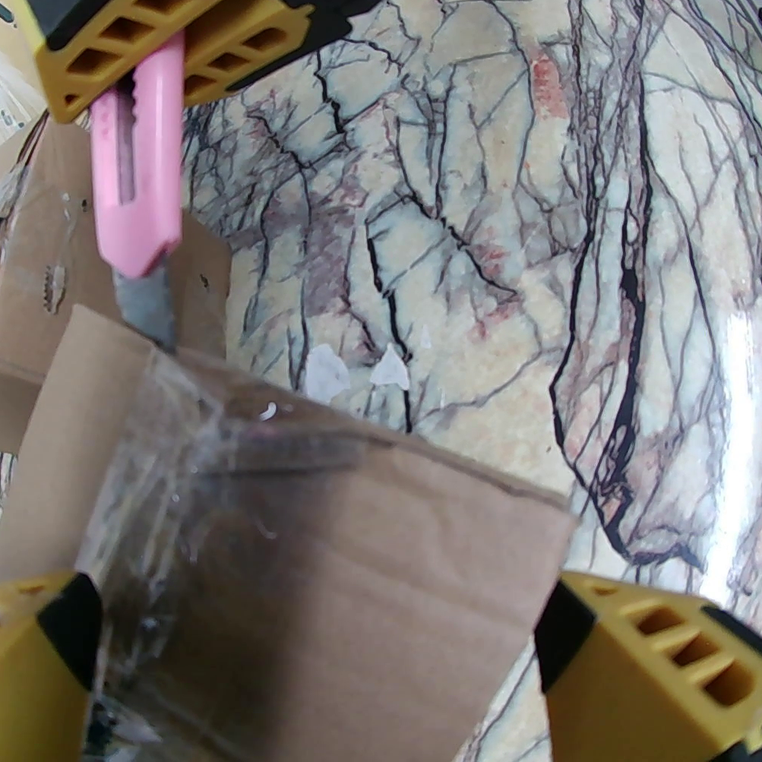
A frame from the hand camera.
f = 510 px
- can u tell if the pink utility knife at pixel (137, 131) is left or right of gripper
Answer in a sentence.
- To reach the pink utility knife at pixel (137, 131), the hand has to go left.
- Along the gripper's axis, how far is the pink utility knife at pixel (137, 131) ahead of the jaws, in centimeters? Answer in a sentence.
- Projected onto the approach axis, the distance from the fingertips to the pink utility knife at pixel (137, 131) comes to 4.8cm.
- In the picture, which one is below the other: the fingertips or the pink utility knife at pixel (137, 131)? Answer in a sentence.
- In the picture, the fingertips are below the pink utility knife at pixel (137, 131).
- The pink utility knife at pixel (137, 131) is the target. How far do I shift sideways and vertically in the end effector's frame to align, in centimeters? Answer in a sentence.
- In the end effector's frame, pointing the fingers straight at the pink utility knife at pixel (137, 131) calls for a shift of 3.1cm to the left and 8.2cm up.
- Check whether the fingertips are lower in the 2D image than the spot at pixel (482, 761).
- No.
